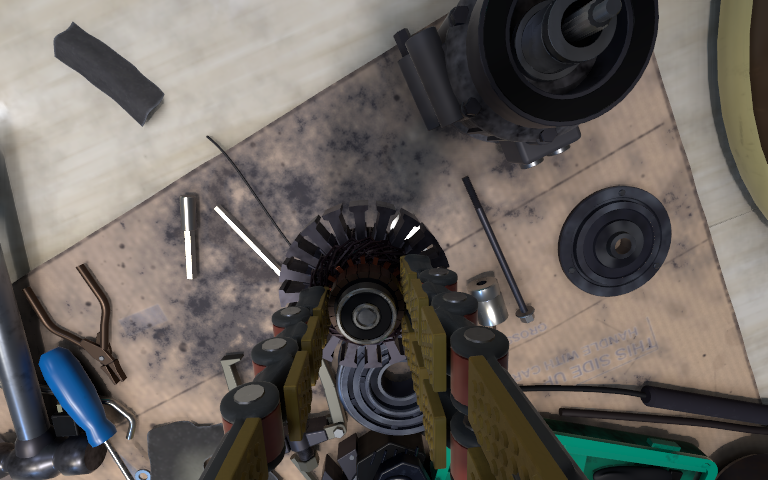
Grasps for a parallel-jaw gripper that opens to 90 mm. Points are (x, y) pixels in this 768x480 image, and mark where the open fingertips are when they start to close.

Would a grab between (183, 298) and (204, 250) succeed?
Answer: No

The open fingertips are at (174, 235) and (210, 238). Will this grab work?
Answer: Yes

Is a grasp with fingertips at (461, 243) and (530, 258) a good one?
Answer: Yes

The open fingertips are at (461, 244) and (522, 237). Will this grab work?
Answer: Yes

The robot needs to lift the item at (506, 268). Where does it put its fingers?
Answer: [[482, 257], [509, 242]]

